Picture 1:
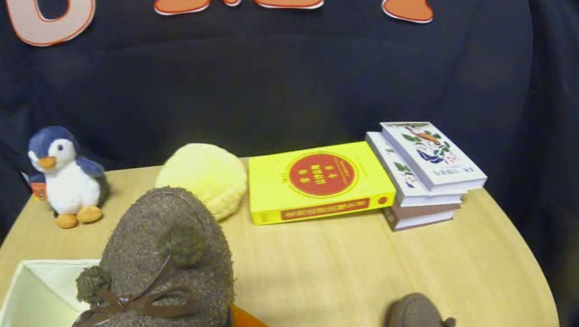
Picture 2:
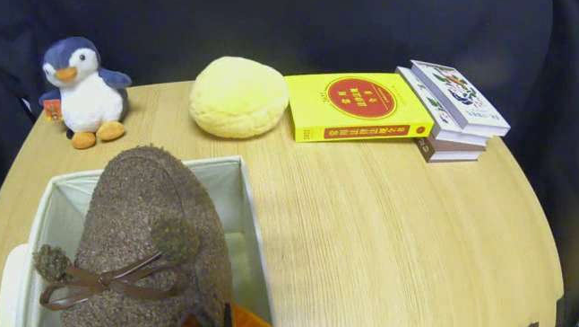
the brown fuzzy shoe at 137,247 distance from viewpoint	10.9 cm
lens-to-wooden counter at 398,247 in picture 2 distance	39.0 cm
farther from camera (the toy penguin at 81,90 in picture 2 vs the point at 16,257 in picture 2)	the toy penguin at 81,90 in picture 2
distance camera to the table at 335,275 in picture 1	43.4 cm
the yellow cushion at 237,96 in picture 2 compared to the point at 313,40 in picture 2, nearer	the yellow cushion at 237,96 in picture 2
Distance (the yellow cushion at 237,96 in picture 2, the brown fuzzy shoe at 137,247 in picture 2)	35.6 cm
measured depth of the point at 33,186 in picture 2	36.4 cm
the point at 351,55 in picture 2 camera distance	71.0 cm
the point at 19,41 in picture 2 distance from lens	49.4 cm
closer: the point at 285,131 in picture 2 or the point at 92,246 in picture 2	the point at 92,246 in picture 2
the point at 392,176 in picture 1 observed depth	57.5 cm
